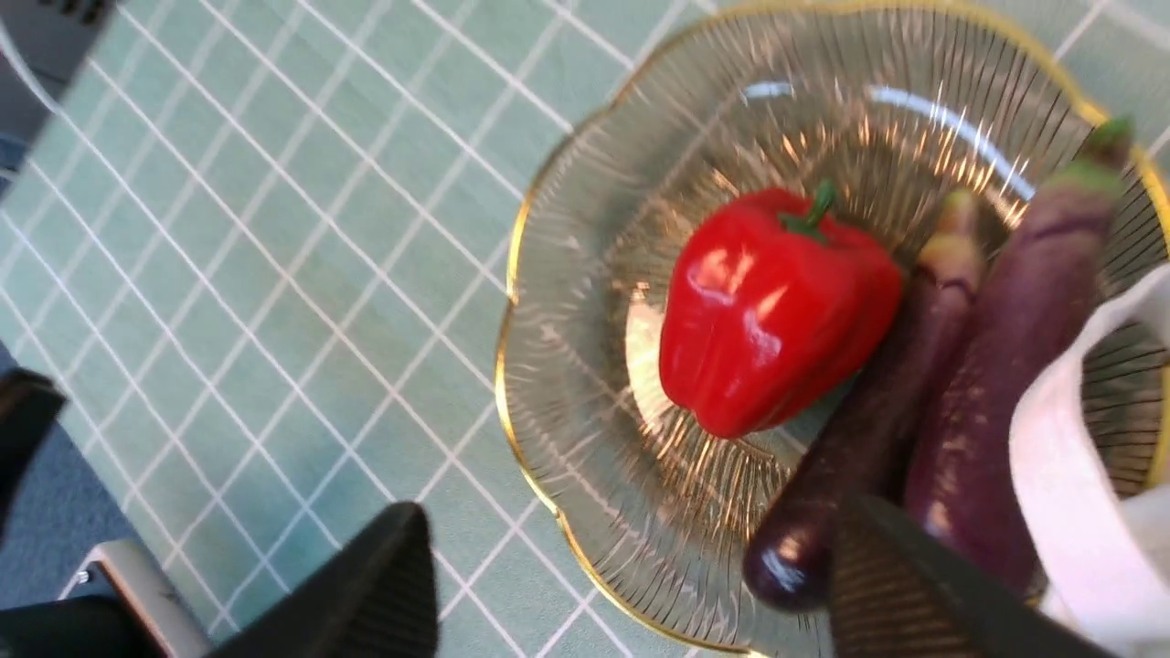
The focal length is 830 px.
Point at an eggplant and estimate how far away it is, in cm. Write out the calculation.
Position in the image: (859, 453)
Opposite edges: (771, 606), (977, 245)
Size in pixels = √((977 - 771)² + (606 - 245)²) = 416 px
True size ≈ 13.9 cm
Depth = focal length · true size / size in pixels = 830 · 13.9 / 416 = 27.7 cm
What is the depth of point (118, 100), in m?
0.484
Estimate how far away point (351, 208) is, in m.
0.417
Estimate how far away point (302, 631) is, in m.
0.075
